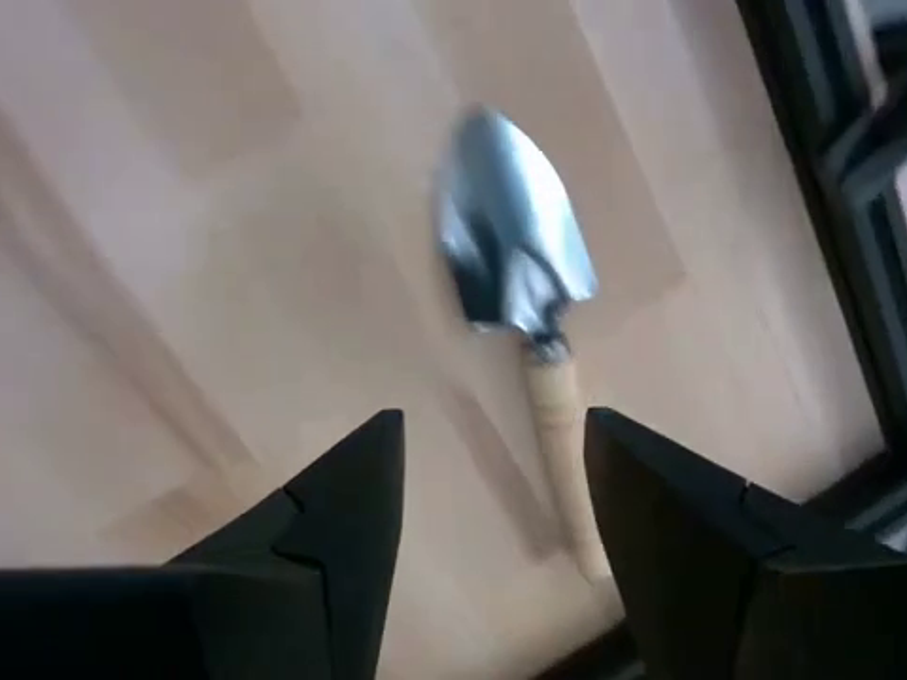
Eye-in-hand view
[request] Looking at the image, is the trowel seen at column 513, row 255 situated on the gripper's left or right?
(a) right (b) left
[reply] (a) right
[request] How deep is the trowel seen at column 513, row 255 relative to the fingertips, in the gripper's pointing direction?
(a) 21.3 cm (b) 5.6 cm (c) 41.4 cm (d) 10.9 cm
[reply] (d) 10.9 cm
